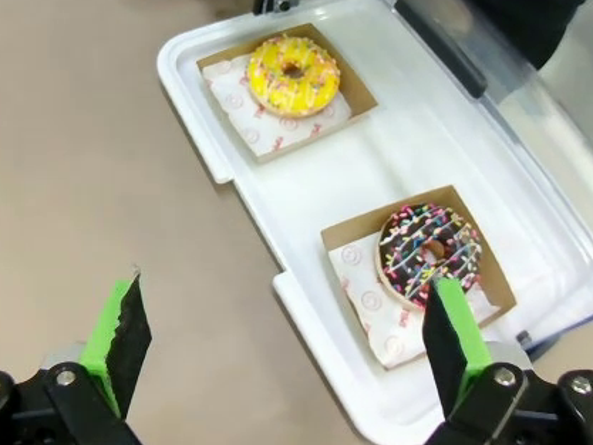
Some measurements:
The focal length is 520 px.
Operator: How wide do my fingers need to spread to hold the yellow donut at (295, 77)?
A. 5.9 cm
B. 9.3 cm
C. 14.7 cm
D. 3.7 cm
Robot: B.
